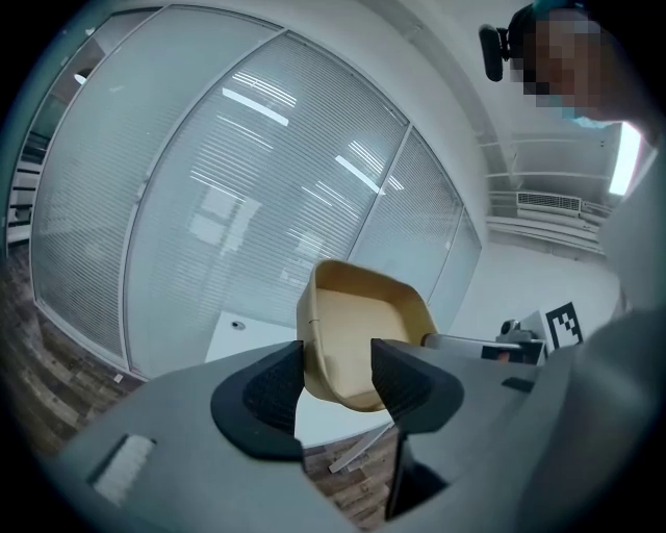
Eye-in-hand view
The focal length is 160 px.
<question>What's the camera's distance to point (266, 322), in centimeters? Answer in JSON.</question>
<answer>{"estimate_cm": 79.4}</answer>
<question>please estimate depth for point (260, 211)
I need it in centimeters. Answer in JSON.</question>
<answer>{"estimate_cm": 66.4}</answer>
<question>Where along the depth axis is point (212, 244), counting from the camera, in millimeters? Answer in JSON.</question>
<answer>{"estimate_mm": 599}</answer>
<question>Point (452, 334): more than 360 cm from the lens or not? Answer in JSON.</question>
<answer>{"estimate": false}</answer>
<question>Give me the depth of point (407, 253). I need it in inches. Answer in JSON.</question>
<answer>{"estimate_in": 44.7}</answer>
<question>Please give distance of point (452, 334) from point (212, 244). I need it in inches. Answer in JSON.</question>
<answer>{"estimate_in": 112.6}</answer>
